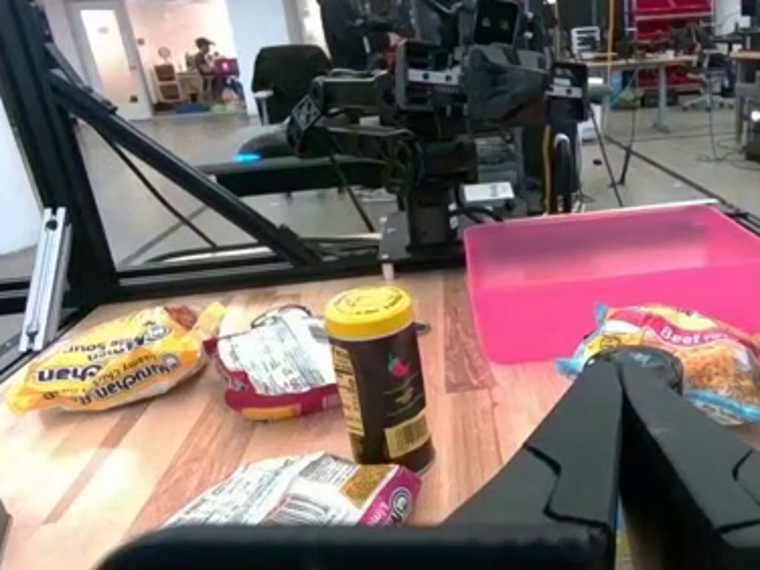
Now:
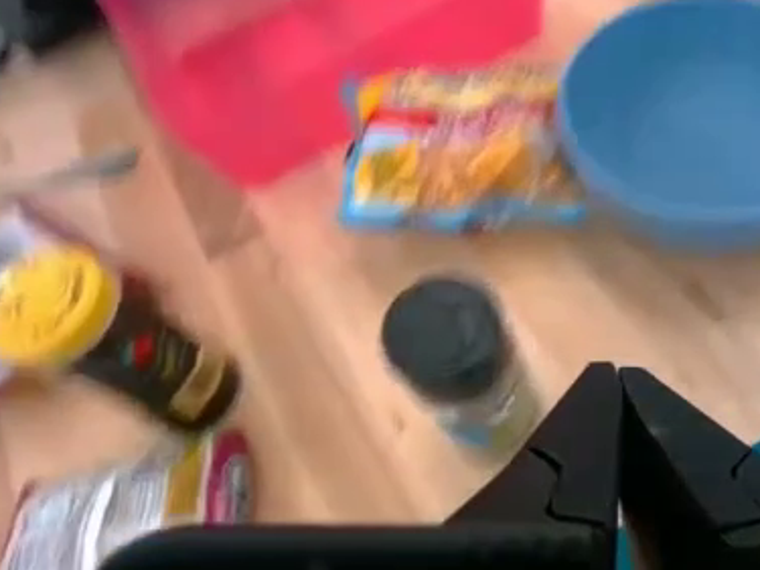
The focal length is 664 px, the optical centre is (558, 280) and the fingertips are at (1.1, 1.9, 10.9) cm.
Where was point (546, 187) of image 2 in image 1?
[738, 388]
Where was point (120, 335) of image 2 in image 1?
[397, 346]
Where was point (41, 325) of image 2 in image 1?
[364, 310]
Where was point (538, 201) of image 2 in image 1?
[729, 396]
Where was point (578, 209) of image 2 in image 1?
out of view
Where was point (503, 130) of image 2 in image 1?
[712, 345]
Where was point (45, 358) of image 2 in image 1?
[354, 328]
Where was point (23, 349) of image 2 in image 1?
[346, 317]
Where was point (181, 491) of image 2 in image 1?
[359, 485]
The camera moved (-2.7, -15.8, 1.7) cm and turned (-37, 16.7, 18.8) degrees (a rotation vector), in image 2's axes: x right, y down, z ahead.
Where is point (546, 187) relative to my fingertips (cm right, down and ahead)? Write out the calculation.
Match in image 1: (738, 388)
Lens distortion: small
With the camera's turn undone = (738, 388) rotated by (37, -16.7, -18.8) degrees = (497, -100)
Parallax in y = -100 - 187 = -287 px
Pixels from centre = -100 - 280 = -380 px
Depth = (focal length * move down - pixels from centre * move ahead) / parallax = (664 * (-15.8) - (-380) * 1.7) / (-287) = (-10491.2 - (-646)) / (-287) = -9845.2 / (-287) = 34.3 cm
Right of the camera = (x - centre x) * depth / focal length = (546 - 558) * 34.3 / 664 = -0.6 cm
Down from the camera = (y - centre y) * depth / focal length = (187 - 280) * 34.3 / 664 = -4.8 cm
Offset = (right, down, depth) - fingertips = (-0.6, -4.8, 34.3) - (1.1, 1.9, 10.9) = (-1.7, -6.7, 23.4) cm
Between the fingers? no
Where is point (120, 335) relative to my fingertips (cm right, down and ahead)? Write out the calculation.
Match in image 1: (397, 346)
Lens distortion: small
With the camera's turn undone = (397, 346) rotated by (37, -16.7, -18.8) degrees = (81, -32)
Parallax in y = -32 - 335 = -367 px
Pixels from centre = -32 - 280 = -312 px
Depth = (focal length * move down - pixels from centre * move ahead) / parallax = (664 * (-15.8) - (-312) * 1.7) / (-367) = (-10491.2 - (-530.4)) / (-367) = -9960.8 / (-367) = 27.1 cm
Right of the camera: about -18.0 cm
Down from the camera: about 2.3 cm
Offset = (right, down, depth) - fingertips = (-18.0, 2.3, 27.1) - (1.1, 1.9, 10.9) = (-19.1, 0.4, 16.2) cm
Between the fingers? no
